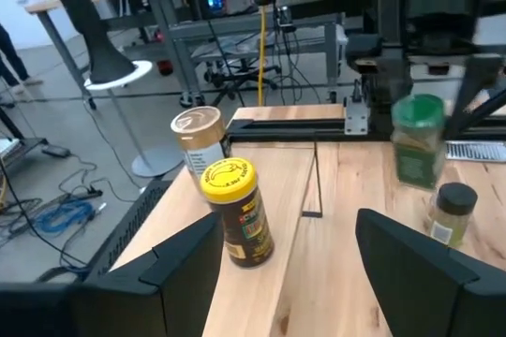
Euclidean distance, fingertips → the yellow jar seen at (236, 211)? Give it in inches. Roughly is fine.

6 in

